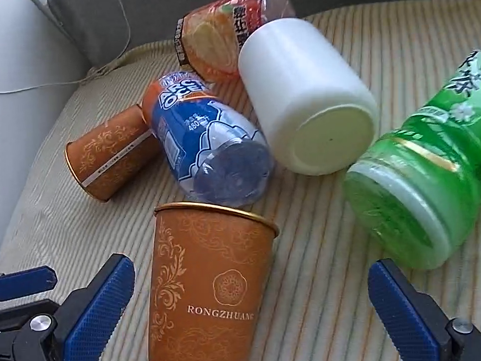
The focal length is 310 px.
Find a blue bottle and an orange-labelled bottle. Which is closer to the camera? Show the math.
Blue bottle: pixel (207, 143), depth ≈ 18.1 cm
Orange-labelled bottle: pixel (226, 30), depth ≈ 23.6 cm
Comparison: 18.1 < 23.6
Closer to the camera: blue bottle
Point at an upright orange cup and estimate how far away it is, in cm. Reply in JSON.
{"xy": [208, 294], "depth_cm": 13.5}
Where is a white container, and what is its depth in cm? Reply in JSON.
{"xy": [309, 104], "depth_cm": 15.7}
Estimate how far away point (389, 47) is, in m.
0.238
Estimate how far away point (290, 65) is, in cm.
17.5
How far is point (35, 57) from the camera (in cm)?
49.2
